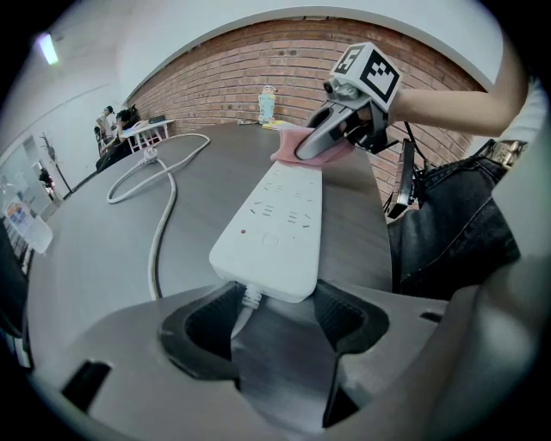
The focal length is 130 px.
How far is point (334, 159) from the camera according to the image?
0.702ft

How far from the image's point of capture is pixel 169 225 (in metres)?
0.140

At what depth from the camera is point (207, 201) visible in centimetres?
17.6

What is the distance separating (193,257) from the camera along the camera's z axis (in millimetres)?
117

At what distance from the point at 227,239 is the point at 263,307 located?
64 millimetres

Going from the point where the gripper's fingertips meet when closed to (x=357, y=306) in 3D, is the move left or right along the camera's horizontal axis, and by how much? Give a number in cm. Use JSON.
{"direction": "right", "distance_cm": 2.9}

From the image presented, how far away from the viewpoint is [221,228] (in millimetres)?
147

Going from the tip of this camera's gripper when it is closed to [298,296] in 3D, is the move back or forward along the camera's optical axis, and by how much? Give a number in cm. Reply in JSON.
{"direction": "back", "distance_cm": 2.5}

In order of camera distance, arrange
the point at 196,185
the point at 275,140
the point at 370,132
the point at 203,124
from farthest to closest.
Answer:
the point at 203,124, the point at 275,140, the point at 196,185, the point at 370,132

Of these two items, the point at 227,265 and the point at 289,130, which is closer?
the point at 227,265

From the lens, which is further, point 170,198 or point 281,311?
point 170,198

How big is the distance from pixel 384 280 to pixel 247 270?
15.2cm

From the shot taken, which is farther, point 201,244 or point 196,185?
point 196,185

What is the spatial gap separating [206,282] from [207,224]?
0.071m

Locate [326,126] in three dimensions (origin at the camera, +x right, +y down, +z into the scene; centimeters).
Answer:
(7.0, -12.9, 15.2)

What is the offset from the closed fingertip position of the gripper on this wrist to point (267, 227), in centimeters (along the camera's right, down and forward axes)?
(-1.6, -4.5, 0.7)

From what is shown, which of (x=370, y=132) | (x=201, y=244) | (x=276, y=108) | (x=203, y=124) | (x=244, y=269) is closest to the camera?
(x=244, y=269)

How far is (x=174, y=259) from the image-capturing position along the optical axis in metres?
0.112

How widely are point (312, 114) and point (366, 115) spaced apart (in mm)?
98

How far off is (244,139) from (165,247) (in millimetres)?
436

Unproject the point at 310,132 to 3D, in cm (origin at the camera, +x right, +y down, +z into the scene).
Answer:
(5.3, -13.5, 17.8)

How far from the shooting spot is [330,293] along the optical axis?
6.8 cm

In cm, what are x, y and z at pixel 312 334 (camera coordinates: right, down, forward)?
(2.9, 9.4, 8.3)

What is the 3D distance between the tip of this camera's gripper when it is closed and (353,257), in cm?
8.7

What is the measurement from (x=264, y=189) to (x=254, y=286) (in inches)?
4.24

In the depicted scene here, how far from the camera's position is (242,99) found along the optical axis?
2.374ft

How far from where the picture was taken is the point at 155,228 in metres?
0.132
